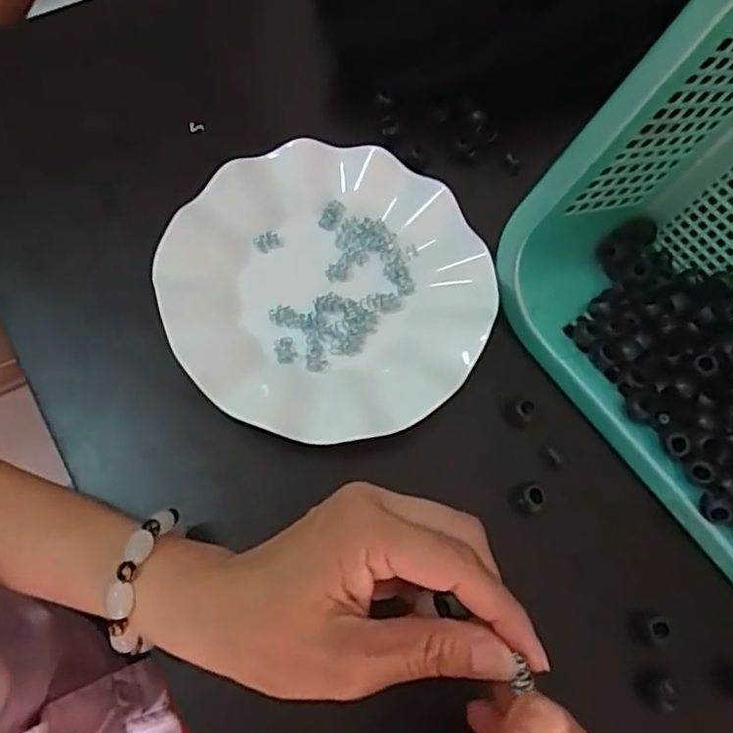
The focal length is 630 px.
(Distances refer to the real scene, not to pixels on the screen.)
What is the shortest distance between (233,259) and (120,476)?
0.443 feet

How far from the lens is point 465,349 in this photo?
35.2 centimetres

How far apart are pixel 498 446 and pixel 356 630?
0.518 ft

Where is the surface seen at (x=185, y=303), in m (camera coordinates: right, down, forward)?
(-0.103, -0.036, 0.345)

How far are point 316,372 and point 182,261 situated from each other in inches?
3.95

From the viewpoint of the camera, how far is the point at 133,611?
26.3 centimetres

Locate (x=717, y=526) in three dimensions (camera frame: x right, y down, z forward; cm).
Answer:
(17.8, 7.9, 34.6)

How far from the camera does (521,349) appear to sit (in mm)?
371

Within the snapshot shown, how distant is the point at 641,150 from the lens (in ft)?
1.039

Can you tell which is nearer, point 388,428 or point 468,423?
point 388,428

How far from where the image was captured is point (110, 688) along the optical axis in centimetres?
35.9

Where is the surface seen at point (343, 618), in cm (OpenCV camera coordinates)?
(-1.0, 9.3, 24.9)

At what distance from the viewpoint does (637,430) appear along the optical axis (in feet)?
1.184

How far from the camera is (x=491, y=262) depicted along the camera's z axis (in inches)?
14.57

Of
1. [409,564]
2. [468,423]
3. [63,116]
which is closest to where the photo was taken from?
[409,564]

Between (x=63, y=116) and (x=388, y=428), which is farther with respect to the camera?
(x=63, y=116)

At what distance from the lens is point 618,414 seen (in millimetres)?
364

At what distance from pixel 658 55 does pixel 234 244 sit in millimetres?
236

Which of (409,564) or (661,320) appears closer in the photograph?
(409,564)

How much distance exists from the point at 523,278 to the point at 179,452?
21.3cm

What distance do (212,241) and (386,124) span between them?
0.149 metres

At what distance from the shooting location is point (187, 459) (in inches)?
13.37

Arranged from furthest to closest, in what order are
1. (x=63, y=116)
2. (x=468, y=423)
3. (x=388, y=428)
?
(x=63, y=116) → (x=468, y=423) → (x=388, y=428)
